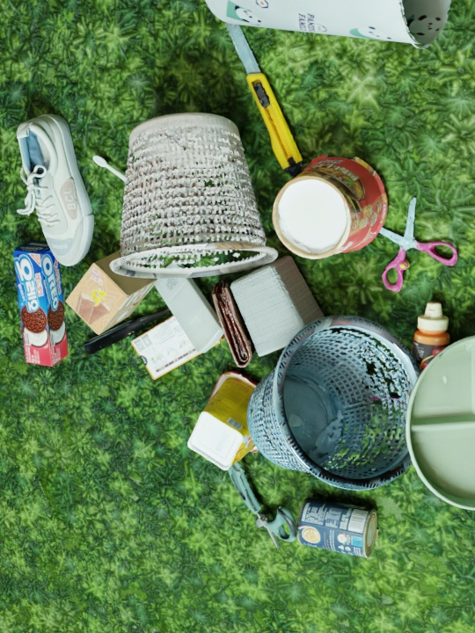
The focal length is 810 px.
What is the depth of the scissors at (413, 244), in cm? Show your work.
Opposite edges: (389, 290), (448, 242)
Real span parallel to the image plane ≈ 10.2 cm
Span in pixels = √((448 − 389)² + (290 − 242)²) = 76 px
Depth = focal length × real span / span in pixels = 810 × 10.2 / 76 = 108.7 cm
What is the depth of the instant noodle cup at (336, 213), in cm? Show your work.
Opposite edges: (273, 205), (388, 205)
Real span parallel to the image plane ≈ 15.3 cm
Span in pixels = 388 − 273 = 115 px
Depth = focal length × real span / span in pixels = 810 × 15.3 / 115 = 107.8 cm
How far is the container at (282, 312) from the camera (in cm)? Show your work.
Opposite edges: (249, 272), (286, 345)
Real span parallel to the image plane ≈ 11.9 cm
Span in pixels = √((286 − 249)² + (345 − 272)²) = 82 px
Depth = focal length × real span / span in pixels = 810 × 11.9 / 82 = 117.5 cm
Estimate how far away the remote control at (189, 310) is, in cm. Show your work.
Opposite edges: (161, 277), (209, 350)
Real span parallel to the image plane ≈ 13.3 cm
Span in pixels = √((209 − 161)² + (350 − 277)²) = 87 px
Depth = focal length × real span / span in pixels = 810 × 13.3 / 87 = 123.8 cm
